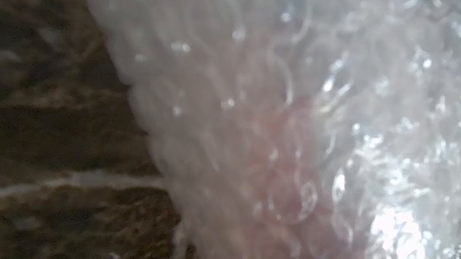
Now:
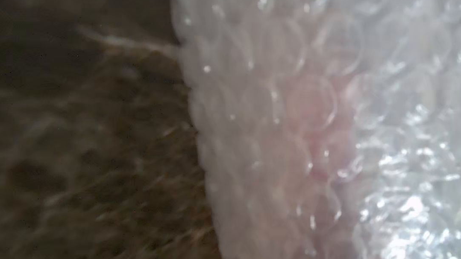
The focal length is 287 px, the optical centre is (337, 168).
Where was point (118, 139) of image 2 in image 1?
out of view
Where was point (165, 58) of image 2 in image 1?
[74, 190]
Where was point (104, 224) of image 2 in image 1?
out of view
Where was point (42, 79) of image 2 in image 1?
out of view
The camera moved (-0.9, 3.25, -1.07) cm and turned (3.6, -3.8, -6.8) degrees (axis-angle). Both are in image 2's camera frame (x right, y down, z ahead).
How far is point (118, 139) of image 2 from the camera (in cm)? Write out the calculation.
Match in image 1: out of view, so can't triangulate
Depth by eye ≈ 8.0 cm
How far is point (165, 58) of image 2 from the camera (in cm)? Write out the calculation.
Match in image 1: (74, 190)
Lens distortion: small, but non-square pixels can throw off triangulation
Depth by eye ≈ 8.4 cm
